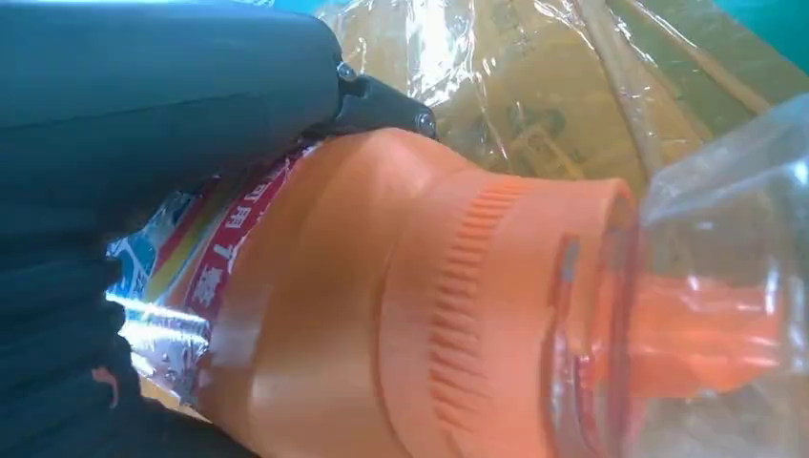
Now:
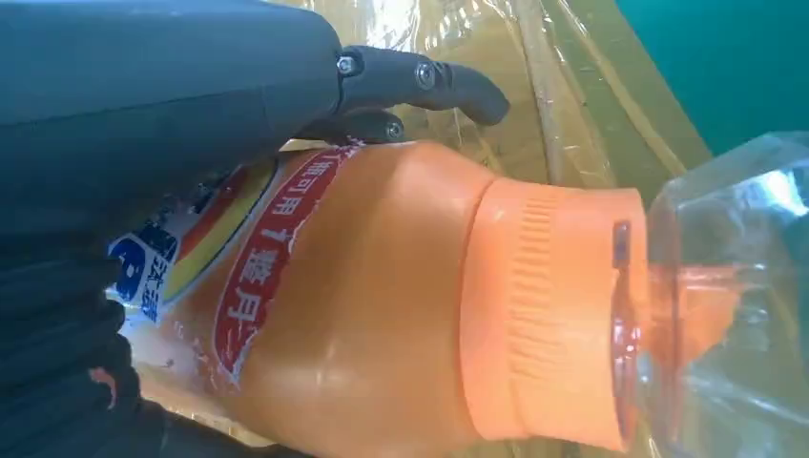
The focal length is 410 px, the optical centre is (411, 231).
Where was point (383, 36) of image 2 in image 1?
[431, 70]
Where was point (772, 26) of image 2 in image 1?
out of view
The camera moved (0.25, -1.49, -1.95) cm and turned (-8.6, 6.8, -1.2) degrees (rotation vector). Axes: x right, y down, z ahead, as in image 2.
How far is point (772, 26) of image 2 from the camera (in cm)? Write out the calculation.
In image 1: out of view, so can't triangulate
Depth: about 13.5 cm
